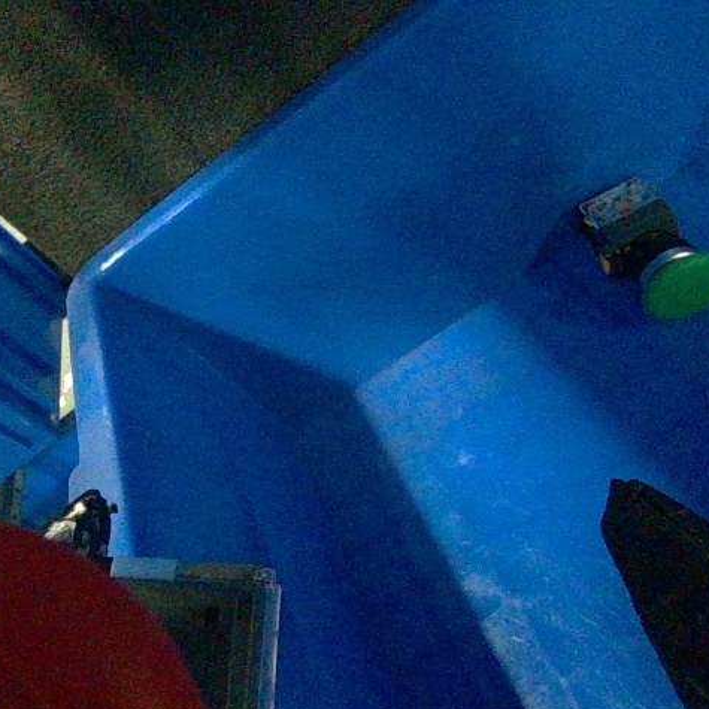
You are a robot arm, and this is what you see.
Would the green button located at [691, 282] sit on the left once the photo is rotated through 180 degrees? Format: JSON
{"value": "yes"}
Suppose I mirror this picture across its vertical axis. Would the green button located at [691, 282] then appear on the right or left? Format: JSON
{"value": "left"}
